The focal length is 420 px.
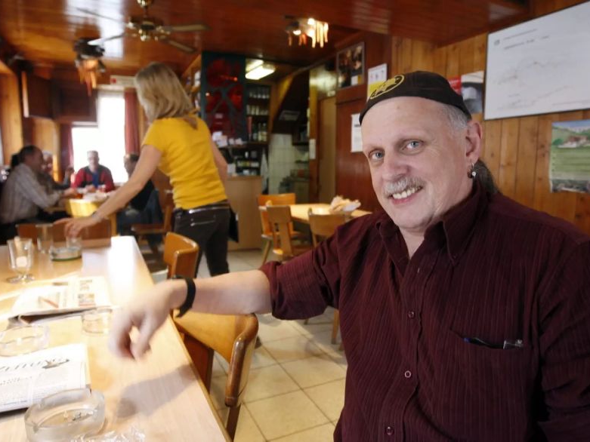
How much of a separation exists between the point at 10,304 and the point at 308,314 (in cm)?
92

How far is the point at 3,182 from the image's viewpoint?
5374 mm

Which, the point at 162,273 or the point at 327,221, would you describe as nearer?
the point at 327,221

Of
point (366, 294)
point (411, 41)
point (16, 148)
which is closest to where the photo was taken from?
point (366, 294)

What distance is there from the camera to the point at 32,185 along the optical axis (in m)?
4.48

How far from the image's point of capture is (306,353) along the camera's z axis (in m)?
2.72

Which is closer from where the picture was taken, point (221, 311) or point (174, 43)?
point (221, 311)

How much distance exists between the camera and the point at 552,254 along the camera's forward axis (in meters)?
0.73

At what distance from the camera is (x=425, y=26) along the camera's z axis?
3.42 m

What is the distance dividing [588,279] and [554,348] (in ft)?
0.42

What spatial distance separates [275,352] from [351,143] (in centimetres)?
313

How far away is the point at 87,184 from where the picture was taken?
6664 millimetres

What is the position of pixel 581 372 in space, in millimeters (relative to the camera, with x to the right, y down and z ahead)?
(463, 245, 669)

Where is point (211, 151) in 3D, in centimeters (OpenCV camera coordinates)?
(-49, -41, 250)

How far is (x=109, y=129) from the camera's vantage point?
849cm

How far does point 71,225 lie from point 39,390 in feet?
4.36

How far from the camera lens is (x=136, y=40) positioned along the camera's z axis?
5719mm

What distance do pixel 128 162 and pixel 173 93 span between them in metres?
4.29

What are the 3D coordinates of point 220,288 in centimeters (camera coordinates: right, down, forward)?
(-19, 17, 107)

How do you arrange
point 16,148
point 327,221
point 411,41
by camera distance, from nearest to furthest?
point 327,221 → point 411,41 → point 16,148

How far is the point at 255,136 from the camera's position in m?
7.24

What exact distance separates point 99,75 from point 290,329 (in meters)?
5.97
